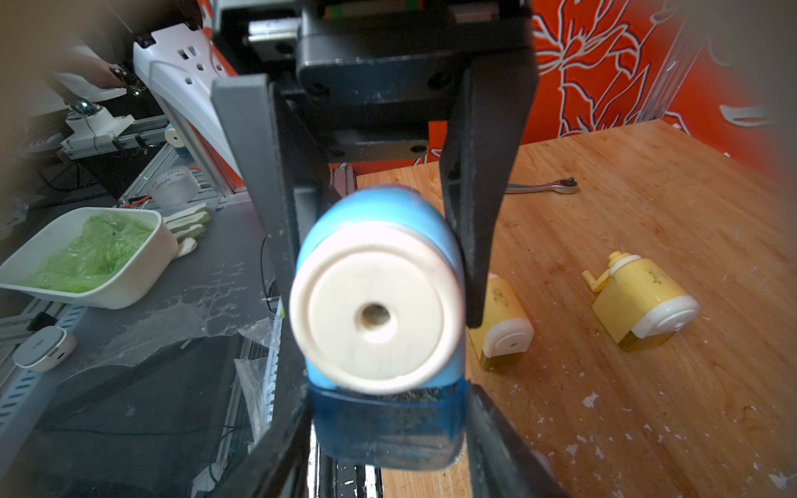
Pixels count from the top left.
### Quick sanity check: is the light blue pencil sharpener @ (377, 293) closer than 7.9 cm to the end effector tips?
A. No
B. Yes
B. Yes

